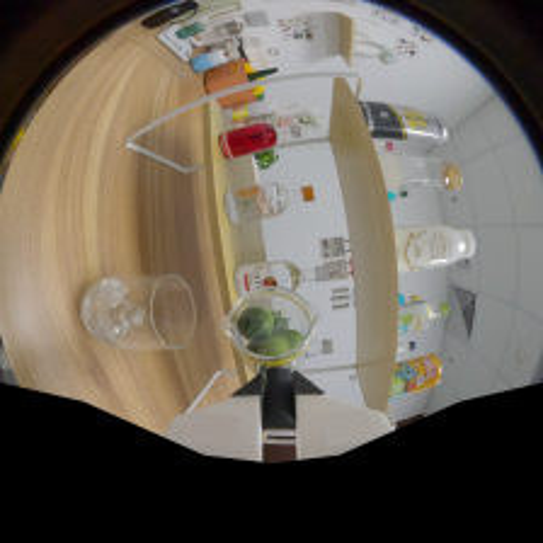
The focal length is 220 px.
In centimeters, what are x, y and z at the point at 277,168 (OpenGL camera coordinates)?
(6.0, 105.5, -195.5)

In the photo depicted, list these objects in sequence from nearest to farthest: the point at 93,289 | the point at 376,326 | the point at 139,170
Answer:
1. the point at 93,289
2. the point at 376,326
3. the point at 139,170

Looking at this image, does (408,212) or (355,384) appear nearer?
(408,212)

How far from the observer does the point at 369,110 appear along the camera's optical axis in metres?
0.167

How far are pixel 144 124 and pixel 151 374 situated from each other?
426mm

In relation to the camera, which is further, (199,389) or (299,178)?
(299,178)

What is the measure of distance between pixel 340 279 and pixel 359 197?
1831mm

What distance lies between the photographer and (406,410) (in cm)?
203.3

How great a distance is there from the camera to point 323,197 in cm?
191.7

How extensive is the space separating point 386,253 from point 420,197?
89.76 inches

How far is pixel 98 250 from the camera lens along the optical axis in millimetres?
194

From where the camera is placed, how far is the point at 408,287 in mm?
1876

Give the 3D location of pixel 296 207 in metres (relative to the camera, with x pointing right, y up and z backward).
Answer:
(0.244, 0.636, -1.972)

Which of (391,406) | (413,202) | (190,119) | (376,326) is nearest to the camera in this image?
(376,326)

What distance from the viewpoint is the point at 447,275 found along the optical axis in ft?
5.784

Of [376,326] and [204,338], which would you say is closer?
[376,326]

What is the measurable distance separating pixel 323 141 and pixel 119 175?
0.368m

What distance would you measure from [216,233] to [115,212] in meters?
0.167

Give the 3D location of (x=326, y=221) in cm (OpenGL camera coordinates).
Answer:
(52.0, 49.1, -194.2)

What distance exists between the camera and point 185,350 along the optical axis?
14.00 inches

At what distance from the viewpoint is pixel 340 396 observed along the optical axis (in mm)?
2151

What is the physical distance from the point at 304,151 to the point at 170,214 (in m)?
1.966

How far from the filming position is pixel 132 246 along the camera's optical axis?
259 millimetres
